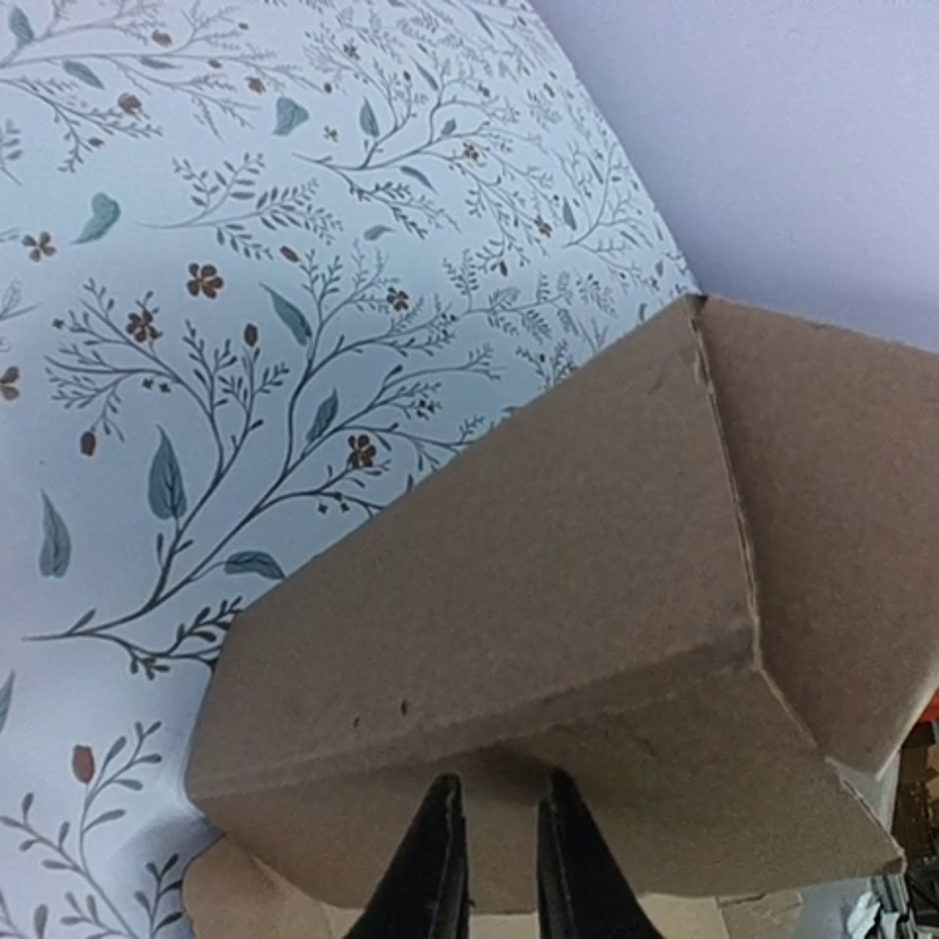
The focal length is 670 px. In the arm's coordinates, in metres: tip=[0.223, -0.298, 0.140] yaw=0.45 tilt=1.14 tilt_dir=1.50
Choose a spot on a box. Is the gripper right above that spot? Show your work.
Box: at (658, 587)
Where the gripper would land: (337, 790)
Offset right in the picture ~ -0.006 m (as if seen from straight overhead; perspective puts the point's pixel right of the landing spot)
Offset up in the picture ~ 0.027 m
Picture right, in the arm's axes = (cos(yaw), sin(yaw)) = (cos(0.45), sin(0.45)) = (0.900, 0.435)
Picture up, in the arm's axes = (-sin(yaw), cos(yaw)) = (-0.435, 0.900)
Move = offset right * picture right + offset up * picture up = -0.006 * (0.900, 0.435) + 0.027 * (-0.435, 0.900) = (-0.017, 0.022) m
Goal = tip + move = (0.223, -0.298) + (-0.017, 0.022) = (0.206, -0.276) m
Length of the move = sqrt((-0.017)**2 + 0.022**2) = 0.028 m
Lined up (within 0.02 m)? 0.028 >= 0.02, so no
